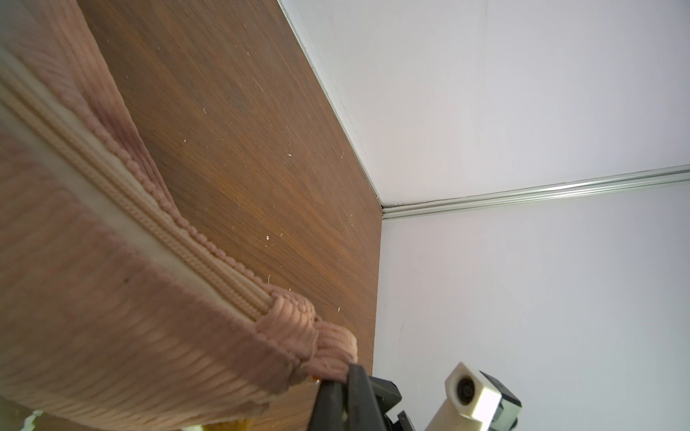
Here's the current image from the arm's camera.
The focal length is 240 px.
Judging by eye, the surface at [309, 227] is 41.6 centimeters from the camera.
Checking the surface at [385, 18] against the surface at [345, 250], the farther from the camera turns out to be the surface at [345, 250].
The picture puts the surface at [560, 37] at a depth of 37.2 centimeters.
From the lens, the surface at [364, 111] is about 53.8 centimeters away.
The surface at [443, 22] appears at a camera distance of 38.3 centimeters.
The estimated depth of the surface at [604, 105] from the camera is 44.3 centimeters.
